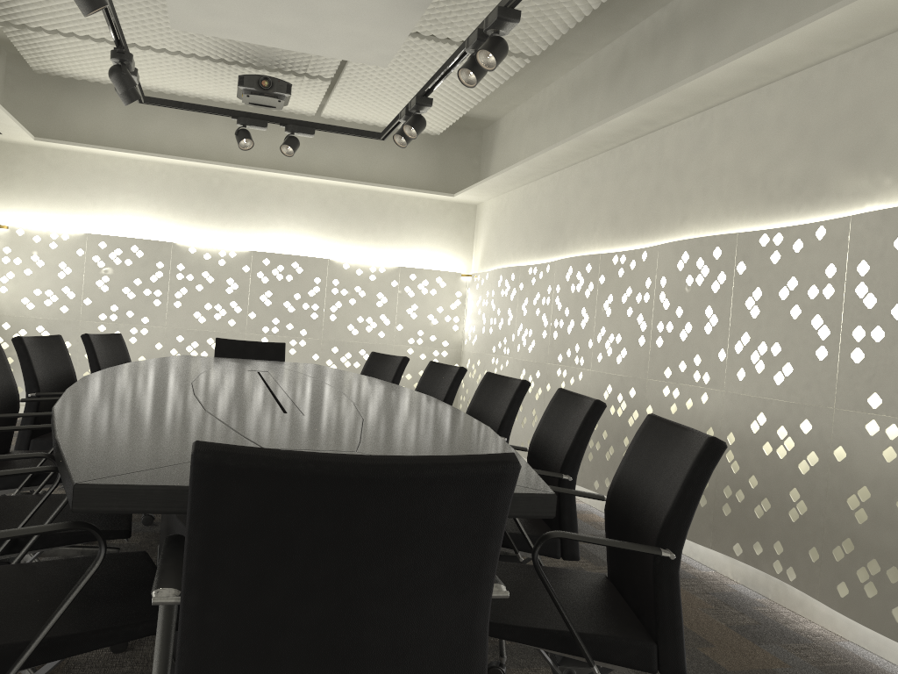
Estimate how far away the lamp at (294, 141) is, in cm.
470.6
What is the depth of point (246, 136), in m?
4.553
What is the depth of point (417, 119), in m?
3.908
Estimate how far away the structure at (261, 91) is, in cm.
494.8
